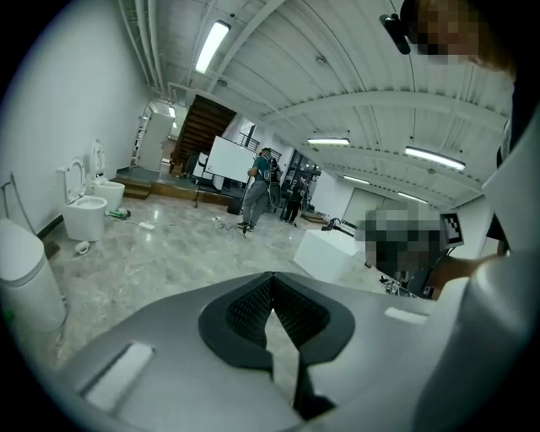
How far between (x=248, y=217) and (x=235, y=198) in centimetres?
89.7

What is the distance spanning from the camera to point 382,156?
2394 millimetres

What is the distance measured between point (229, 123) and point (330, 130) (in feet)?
9.927

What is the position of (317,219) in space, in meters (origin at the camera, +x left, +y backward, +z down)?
(-2.211, -5.993, 0.329)

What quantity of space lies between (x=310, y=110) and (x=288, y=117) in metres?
0.979

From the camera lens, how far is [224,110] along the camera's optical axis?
2.914 meters

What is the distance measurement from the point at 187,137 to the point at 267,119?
279.4 cm

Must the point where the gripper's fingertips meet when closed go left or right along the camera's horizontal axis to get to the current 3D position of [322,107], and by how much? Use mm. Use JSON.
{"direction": "right", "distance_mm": 869}

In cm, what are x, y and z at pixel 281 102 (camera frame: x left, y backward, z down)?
(-19.6, -224.0, -240.1)

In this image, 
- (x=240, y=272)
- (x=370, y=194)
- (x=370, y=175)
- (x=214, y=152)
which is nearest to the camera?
(x=240, y=272)

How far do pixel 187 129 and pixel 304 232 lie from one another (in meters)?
4.942

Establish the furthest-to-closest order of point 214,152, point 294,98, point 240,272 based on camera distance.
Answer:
point 214,152 > point 294,98 > point 240,272

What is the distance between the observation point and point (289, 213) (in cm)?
400.9

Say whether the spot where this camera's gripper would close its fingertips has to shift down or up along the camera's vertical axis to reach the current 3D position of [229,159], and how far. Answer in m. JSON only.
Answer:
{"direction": "up", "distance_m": 1.332}

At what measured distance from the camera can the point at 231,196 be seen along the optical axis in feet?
11.492

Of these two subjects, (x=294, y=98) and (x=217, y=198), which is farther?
(x=217, y=198)

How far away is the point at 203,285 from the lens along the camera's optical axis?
37.98 inches

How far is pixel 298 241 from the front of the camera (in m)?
2.841

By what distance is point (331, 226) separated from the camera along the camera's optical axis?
230.4cm

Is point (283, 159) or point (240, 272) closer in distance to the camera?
point (240, 272)

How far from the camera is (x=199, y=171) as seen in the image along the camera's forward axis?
3.458 m

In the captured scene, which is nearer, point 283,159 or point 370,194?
point 370,194

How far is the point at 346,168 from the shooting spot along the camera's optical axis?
4.802m

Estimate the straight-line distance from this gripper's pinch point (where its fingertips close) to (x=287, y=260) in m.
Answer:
1.927

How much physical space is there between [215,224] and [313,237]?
5.466ft

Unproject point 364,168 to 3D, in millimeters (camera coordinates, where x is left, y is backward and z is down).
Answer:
(-3392, -3968, -1658)

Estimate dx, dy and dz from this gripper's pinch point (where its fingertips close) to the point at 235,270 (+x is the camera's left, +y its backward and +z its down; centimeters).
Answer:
(41.4, -120.5, 58.7)
